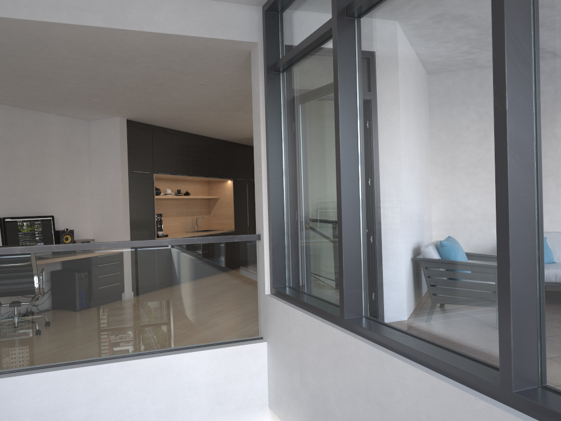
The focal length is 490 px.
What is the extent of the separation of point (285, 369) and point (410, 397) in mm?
1597

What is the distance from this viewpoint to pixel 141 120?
296 inches

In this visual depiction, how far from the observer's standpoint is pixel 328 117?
326cm

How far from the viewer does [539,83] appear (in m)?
1.74

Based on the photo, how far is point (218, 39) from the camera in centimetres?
395

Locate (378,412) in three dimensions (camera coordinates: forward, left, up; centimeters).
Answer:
(248, -50, -103)

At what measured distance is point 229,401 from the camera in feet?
13.0

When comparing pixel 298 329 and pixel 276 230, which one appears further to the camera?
pixel 276 230

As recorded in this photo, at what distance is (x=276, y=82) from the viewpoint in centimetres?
404

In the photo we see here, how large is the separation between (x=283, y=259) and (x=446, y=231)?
201 cm

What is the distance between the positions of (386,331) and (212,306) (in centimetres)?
182

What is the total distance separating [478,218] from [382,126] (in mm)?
853

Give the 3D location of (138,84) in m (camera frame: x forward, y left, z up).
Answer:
(5.31, 1.55, 1.37)

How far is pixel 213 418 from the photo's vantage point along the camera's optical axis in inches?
154

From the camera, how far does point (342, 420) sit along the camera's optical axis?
9.39 ft

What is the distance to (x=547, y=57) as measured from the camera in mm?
1702

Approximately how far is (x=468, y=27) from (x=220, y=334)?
9.77ft

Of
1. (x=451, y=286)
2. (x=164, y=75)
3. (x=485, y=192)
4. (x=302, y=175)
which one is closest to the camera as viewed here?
(x=485, y=192)

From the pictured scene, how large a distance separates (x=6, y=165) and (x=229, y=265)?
3.81 metres

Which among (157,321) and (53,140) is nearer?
(157,321)

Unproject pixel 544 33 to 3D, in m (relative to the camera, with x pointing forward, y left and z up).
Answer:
(1.71, -0.93, 0.62)

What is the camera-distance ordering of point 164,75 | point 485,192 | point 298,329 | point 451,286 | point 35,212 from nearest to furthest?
1. point 485,192
2. point 451,286
3. point 298,329
4. point 164,75
5. point 35,212
